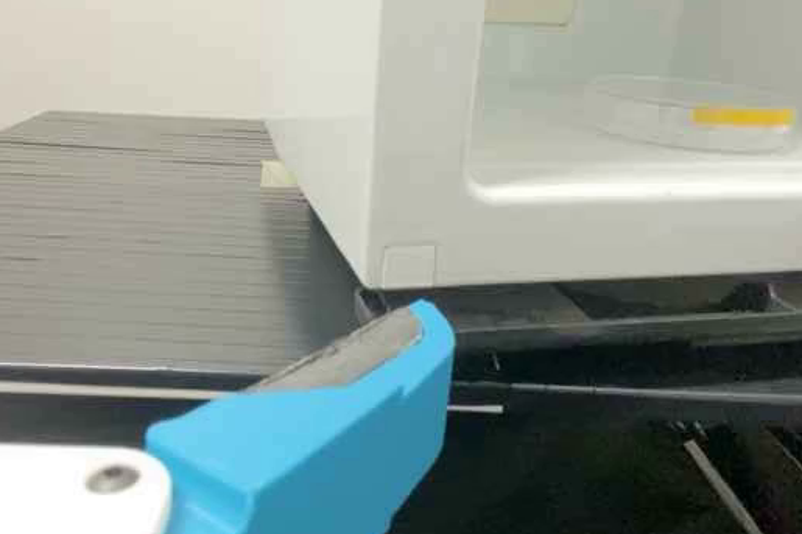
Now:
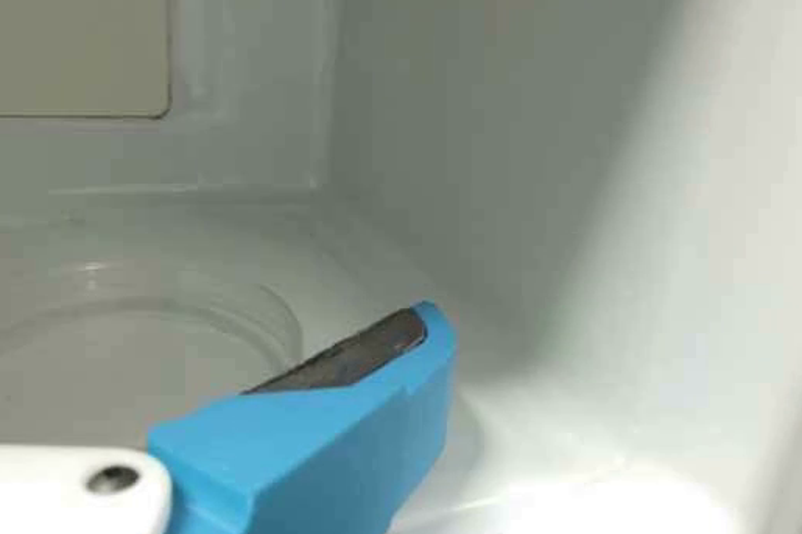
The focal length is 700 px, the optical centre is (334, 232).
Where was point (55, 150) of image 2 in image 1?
[496, 47]
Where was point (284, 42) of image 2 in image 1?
out of view
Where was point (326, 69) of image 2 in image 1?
out of view
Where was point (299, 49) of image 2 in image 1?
out of view
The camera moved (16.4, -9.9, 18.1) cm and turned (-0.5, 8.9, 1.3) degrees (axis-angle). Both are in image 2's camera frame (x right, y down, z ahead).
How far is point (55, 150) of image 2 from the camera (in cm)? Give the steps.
Match in image 1: (496, 47)
Lens distortion: small
Corrected for the turn = (496, 47) rotated by (0.5, -8.9, -1.3) degrees = (381, 42)
Shift in x = 381 - 55 = 326 px
Pixels from centre = 381 - 334 = 47 px
Depth = (focal length · move right - pixels from centre · move ahead) / shift = (700 · 16.4 - 47 · 18.1) / 326 = (11480 - 850.7) / 326 = 10629.3 / 326 = 32.6 cm
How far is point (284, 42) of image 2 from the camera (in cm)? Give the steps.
Match in image 1: out of view, so can't triangulate
Estimated depth ≈ 33.7 cm
